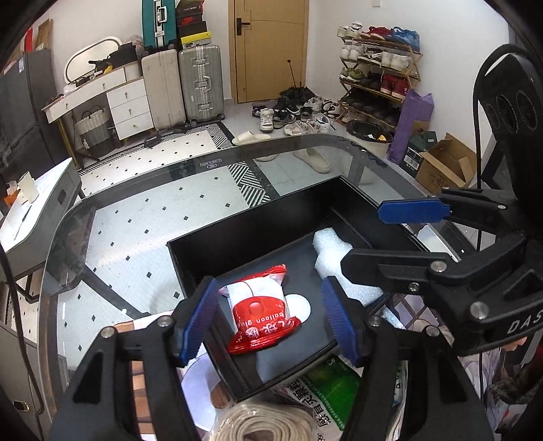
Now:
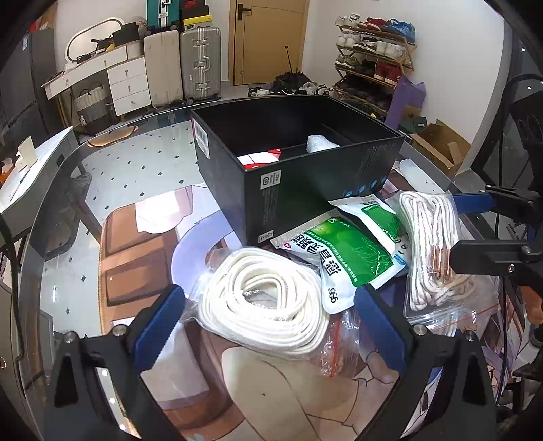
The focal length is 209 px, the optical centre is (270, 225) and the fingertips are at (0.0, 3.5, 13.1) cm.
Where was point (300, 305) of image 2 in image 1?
out of view
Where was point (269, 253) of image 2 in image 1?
[267, 408]
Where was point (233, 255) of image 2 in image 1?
[235, 412]
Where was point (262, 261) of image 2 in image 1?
[260, 416]
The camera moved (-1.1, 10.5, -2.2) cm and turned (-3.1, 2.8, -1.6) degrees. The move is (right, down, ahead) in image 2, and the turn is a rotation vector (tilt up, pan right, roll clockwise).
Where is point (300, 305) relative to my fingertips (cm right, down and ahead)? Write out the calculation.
Same point in image 1: out of view, so can't triangulate
Depth ≈ 11.2 cm
Right of the camera ≈ 1.7 cm
Down from the camera ≈ 4.6 cm
Offset = (right, down, depth) − fingertips = (1.7, 4.6, 11.2) − (0.0, 3.5, 13.1) = (1.7, 1.1, -1.9) cm
Is that point where the fingertips would close? yes
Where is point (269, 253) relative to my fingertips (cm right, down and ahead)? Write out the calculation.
Same point in image 1: (267, 408)
Lens distortion: too large to triangulate
Depth ≈ 13.3 cm
Right of the camera = (x − centre x) × depth ÷ focal length = (269 − 270) × 13.3 ÷ 209 = -0.1 cm
Down from the camera = (y − centre y) × depth ÷ focal length = (253 − 225) × 13.3 ÷ 209 = 1.8 cm
Offset = (right, down, depth) − fingertips = (-0.1, 1.8, 13.3) − (0.0, 3.5, 13.1) = (-0.1, -1.7, 0.2) cm
Is that point where the fingertips would close? maybe
